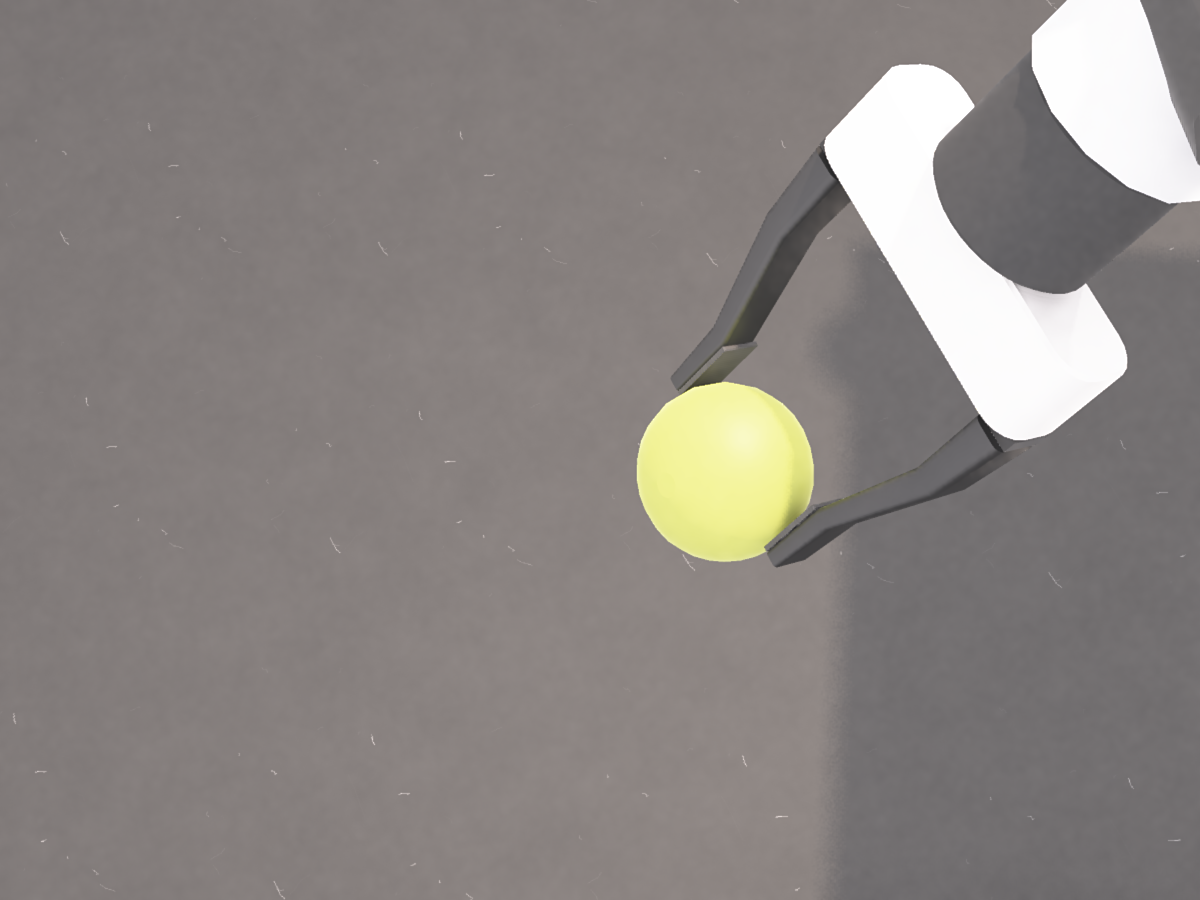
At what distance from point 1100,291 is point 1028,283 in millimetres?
1401

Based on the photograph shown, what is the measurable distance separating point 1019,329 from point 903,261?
4.9 centimetres

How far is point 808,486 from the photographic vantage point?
0.780 meters

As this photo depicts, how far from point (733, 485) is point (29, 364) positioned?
1.444m

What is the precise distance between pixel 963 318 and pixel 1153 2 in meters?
0.126

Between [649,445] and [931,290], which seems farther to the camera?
[649,445]

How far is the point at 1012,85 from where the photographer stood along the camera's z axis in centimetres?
65.3

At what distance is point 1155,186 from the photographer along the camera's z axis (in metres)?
0.632

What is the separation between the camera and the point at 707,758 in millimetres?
1842

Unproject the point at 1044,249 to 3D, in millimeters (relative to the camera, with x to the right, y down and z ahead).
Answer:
(132, -60, 658)

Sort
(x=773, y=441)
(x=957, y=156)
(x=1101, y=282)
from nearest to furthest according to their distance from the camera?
(x=957, y=156)
(x=773, y=441)
(x=1101, y=282)

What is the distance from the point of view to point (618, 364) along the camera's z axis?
2030 mm

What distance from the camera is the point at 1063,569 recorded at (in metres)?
1.899

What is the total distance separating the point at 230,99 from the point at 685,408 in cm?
152.7

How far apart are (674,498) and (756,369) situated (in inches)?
49.34

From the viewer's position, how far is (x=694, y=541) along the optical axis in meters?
0.777

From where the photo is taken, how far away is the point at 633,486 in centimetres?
196.9

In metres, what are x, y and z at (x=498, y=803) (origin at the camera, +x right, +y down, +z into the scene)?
(-0.084, 0.294, 1.838)

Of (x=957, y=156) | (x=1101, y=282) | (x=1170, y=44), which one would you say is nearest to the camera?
(x=1170, y=44)

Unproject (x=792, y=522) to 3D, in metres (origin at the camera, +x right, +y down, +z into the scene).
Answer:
(0.067, 0.025, 0.767)

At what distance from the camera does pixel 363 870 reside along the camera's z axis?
1.819 m

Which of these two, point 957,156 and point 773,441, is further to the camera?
point 773,441

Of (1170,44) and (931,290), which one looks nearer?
(1170,44)
